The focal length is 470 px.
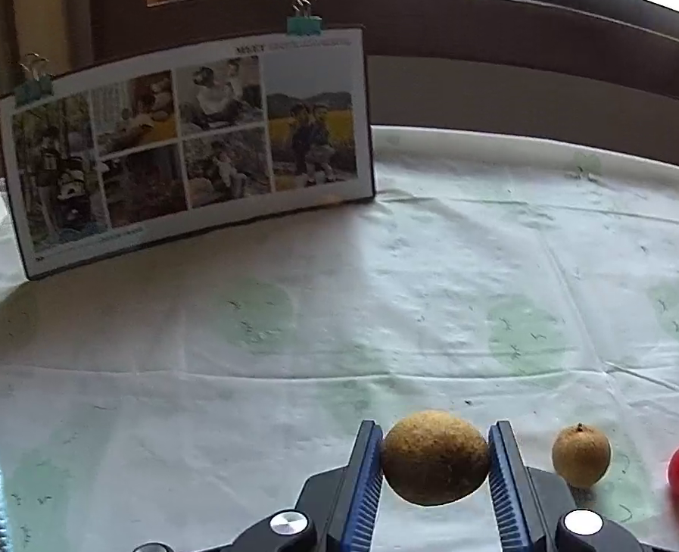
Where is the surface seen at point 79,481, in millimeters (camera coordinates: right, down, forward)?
(-128, 90, 180)

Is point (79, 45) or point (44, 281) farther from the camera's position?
point (79, 45)

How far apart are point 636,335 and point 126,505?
293 mm

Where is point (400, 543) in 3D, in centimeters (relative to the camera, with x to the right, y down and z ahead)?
(2.0, 10.1, 15.6)

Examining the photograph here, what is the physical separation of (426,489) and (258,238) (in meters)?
0.259

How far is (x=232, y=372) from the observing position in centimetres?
23.2

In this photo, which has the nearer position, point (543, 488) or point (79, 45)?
point (543, 488)

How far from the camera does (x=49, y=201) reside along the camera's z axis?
0.302m

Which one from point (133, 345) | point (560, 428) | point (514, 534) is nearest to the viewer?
point (514, 534)

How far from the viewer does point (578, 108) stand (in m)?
0.668

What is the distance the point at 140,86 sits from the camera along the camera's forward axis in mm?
300

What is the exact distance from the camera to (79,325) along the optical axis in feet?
0.880

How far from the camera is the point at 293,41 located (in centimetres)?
32.2

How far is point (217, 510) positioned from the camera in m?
0.171

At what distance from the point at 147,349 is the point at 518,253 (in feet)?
0.821

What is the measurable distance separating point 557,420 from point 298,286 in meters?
0.169

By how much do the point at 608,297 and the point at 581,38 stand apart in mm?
571

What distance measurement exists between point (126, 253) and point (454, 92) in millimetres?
552

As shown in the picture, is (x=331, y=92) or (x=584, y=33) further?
(x=584, y=33)

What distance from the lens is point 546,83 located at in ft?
2.149

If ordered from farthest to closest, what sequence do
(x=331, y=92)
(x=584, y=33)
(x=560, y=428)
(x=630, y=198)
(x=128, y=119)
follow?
(x=584, y=33) → (x=630, y=198) → (x=331, y=92) → (x=128, y=119) → (x=560, y=428)

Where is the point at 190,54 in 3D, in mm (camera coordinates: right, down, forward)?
(-115, -162, 304)

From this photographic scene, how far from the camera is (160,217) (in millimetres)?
333
